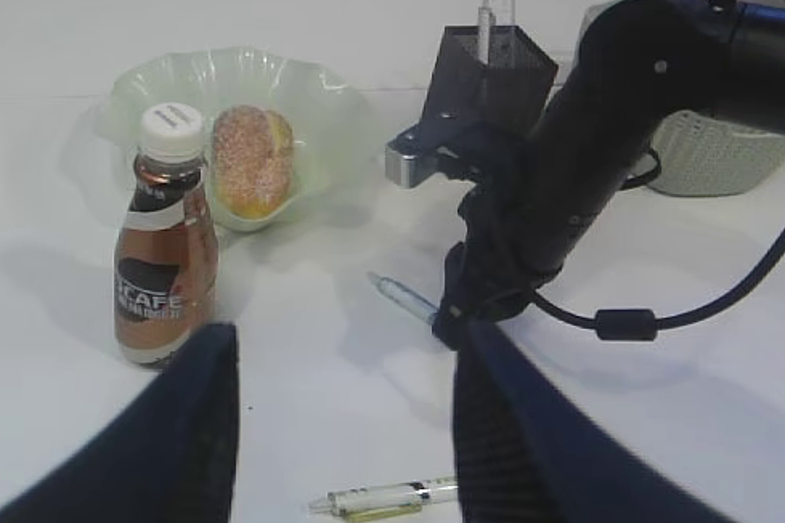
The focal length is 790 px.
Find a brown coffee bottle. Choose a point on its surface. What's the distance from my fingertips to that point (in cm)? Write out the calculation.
Where the fingertips would meet: at (348, 379), depth ≈ 12.0 cm
Brown coffee bottle: at (162, 247), depth ≈ 41.7 cm
Ahead = object depth - fingertip depth = 41.7 - 12.0 = 29.7 cm
Right of the fingertips ≈ -9.3 cm
Down from the fingertips ≈ 0.9 cm
Distance = sqrt(ahead^2 + right^2 + down^2) = sqrt(29.7^2 + (-9.3)^2 + 0.9^2) = 31.1 cm
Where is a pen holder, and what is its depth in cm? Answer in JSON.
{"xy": [495, 72], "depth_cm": 61.2}
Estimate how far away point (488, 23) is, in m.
0.67
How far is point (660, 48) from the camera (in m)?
0.37
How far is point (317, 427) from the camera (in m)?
0.46
